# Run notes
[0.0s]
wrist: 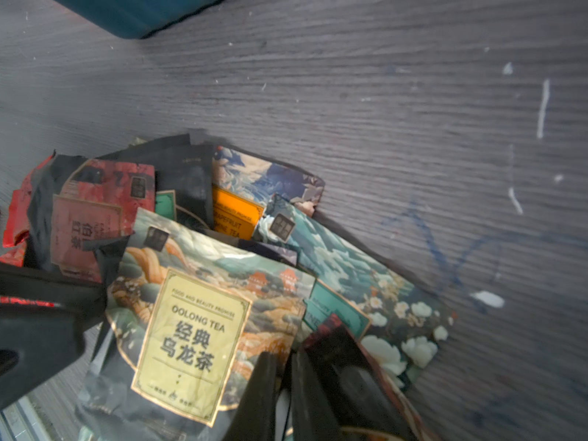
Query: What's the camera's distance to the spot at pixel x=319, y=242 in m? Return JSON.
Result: {"value_m": 0.097}
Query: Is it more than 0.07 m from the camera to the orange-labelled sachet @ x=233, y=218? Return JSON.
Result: {"value": true}
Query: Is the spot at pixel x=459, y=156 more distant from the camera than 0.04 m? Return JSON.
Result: {"value": true}
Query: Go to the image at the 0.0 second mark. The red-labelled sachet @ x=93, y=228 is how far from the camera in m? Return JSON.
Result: {"value_m": 0.124}
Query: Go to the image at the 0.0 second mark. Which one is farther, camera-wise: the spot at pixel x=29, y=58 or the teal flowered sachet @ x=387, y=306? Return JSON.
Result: {"value": "spot at pixel x=29, y=58"}
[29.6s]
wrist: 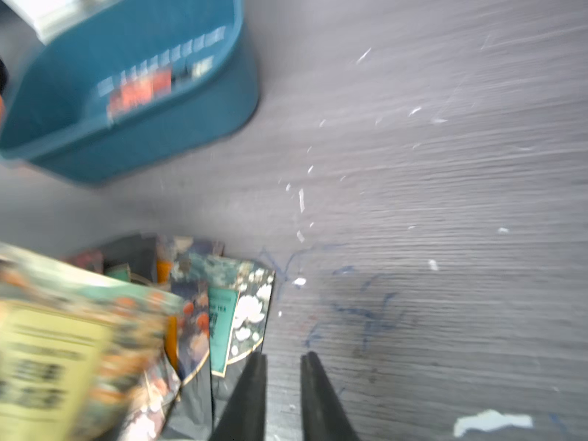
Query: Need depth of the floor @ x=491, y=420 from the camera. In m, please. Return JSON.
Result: {"value_m": 0.117}
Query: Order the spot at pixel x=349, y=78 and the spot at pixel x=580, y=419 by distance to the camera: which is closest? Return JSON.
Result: {"value": "spot at pixel x=580, y=419"}
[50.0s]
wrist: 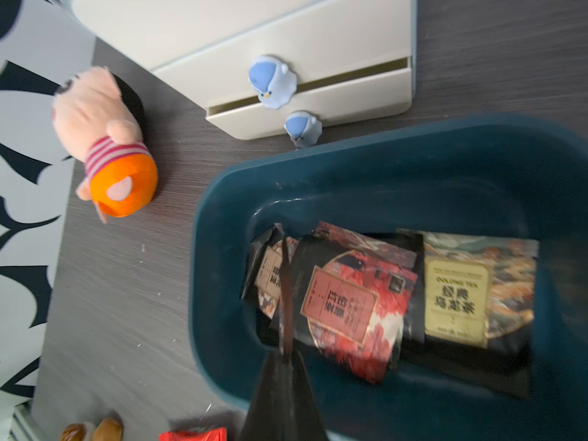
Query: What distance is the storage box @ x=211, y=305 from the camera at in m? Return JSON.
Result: {"value_m": 0.199}
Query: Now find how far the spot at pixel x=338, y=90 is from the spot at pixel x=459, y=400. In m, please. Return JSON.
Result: {"value_m": 0.203}
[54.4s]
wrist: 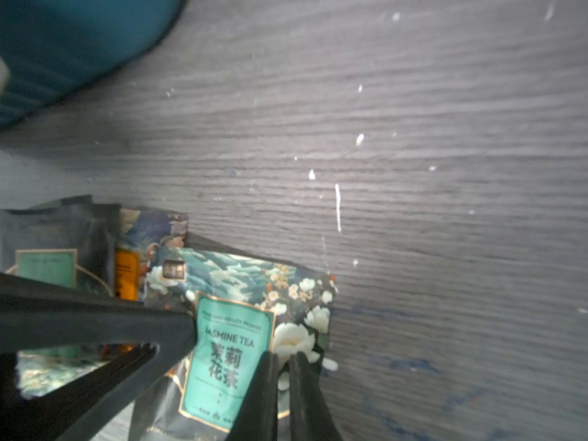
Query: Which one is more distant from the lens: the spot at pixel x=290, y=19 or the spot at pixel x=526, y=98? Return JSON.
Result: {"value": "spot at pixel x=290, y=19"}
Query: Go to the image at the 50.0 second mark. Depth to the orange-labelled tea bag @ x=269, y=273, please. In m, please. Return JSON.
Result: {"value_m": 0.214}
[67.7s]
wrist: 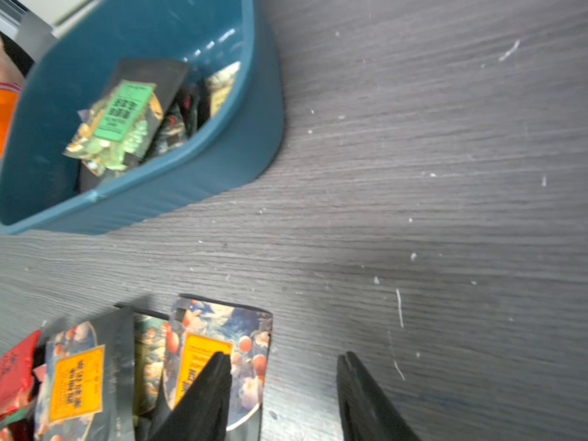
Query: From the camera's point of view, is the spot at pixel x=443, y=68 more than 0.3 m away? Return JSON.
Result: {"value": false}
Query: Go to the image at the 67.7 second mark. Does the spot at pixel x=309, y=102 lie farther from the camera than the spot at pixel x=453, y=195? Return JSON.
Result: {"value": true}
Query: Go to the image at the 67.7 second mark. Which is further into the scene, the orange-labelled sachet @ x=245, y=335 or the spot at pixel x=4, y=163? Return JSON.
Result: {"value": "spot at pixel x=4, y=163"}
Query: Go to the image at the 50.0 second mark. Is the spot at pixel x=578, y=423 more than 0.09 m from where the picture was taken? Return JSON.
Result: {"value": true}
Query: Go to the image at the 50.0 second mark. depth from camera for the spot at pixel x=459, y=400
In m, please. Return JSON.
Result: {"value_m": 0.156}
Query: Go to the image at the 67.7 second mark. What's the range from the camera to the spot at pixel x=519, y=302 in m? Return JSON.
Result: {"value_m": 0.105}
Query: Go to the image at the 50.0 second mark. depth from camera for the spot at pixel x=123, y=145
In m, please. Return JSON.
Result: {"value_m": 0.283}
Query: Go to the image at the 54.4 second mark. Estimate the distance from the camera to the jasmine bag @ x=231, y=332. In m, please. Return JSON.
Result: {"value_m": 0.096}
